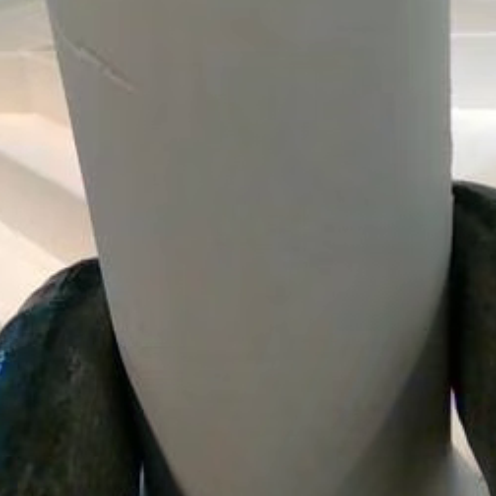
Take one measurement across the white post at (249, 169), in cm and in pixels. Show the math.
Real size ≈ 3.4 cm
Edges: (84, 179), (448, 159)
Size in pixels = √((448 - 84)² + (179 - 159)²) = 365 px
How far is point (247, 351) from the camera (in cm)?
7.0
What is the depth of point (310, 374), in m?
0.07
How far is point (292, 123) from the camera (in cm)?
6.4
